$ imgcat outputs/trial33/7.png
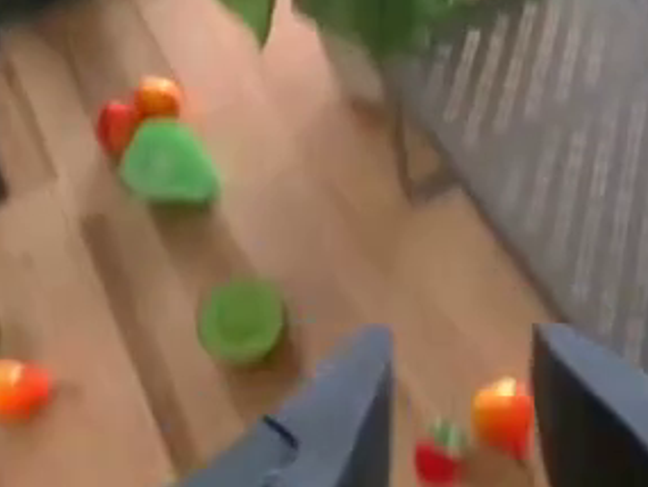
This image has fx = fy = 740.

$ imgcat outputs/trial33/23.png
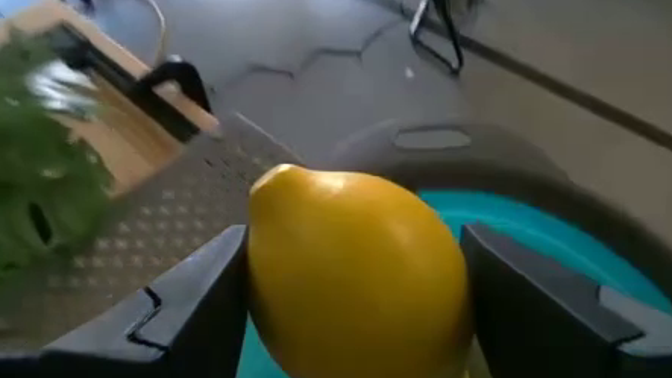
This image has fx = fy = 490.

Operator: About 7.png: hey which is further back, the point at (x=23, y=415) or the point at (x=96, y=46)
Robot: point at (x=96, y=46)
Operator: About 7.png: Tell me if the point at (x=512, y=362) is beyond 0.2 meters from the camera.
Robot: yep
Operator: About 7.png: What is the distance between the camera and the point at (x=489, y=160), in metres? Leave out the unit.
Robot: 0.308
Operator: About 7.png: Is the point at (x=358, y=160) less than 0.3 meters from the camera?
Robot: nope
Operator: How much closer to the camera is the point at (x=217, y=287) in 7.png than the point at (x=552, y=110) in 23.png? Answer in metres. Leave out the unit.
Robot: 1.223
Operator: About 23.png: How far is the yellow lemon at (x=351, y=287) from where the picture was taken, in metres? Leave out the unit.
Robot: 0.083
